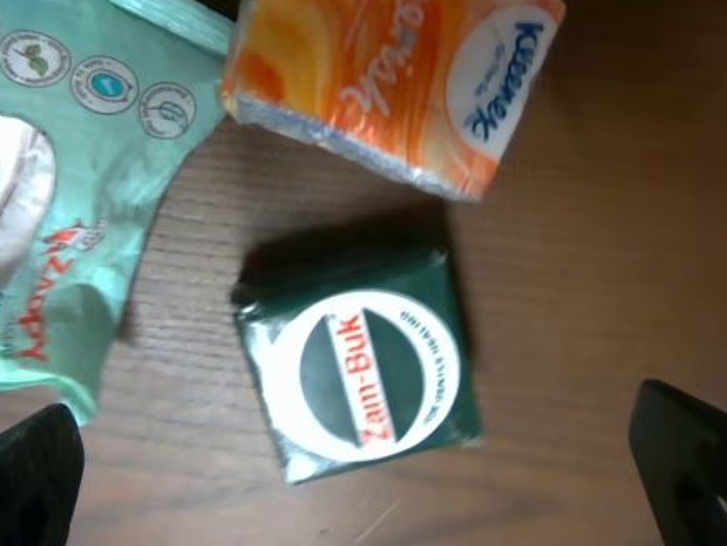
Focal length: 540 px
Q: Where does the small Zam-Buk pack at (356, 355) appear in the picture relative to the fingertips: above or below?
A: above
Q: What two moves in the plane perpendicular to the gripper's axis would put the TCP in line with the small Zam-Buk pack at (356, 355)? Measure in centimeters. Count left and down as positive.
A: [-0.4, 2.0]
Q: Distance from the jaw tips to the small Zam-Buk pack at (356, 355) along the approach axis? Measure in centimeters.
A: 5.4
